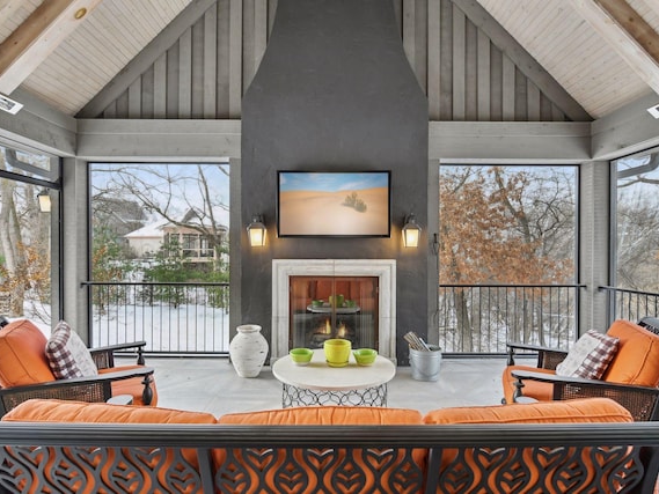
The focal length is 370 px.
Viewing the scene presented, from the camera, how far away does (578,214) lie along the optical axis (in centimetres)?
474

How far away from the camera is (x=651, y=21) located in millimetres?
3188

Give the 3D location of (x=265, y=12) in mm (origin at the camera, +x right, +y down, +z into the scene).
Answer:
(-761, -2810, 4450)

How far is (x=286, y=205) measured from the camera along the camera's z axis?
425 centimetres

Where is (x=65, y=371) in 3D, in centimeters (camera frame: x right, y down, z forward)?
(-156, 74, 218)

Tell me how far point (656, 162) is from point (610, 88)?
0.92m

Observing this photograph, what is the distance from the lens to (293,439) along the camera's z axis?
3.30ft

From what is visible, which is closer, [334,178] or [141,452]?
[141,452]

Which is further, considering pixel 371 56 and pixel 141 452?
pixel 371 56

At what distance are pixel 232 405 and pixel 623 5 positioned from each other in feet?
15.8

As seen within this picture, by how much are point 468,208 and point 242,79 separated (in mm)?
3219

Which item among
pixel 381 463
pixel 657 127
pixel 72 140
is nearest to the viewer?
pixel 381 463

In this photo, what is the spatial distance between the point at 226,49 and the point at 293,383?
4.00 m

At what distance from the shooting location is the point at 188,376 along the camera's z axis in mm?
4007

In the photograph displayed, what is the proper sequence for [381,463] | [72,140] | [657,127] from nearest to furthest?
[381,463], [657,127], [72,140]

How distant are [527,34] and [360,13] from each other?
6.23 feet

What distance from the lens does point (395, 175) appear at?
432 centimetres

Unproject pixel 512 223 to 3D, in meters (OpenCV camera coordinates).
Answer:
(2.31, -0.29, 4.74)

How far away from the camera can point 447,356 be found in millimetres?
4692

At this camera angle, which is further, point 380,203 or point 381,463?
point 380,203

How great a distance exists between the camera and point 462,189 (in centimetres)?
475

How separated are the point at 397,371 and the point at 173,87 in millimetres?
4287

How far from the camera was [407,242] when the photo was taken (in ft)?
13.8
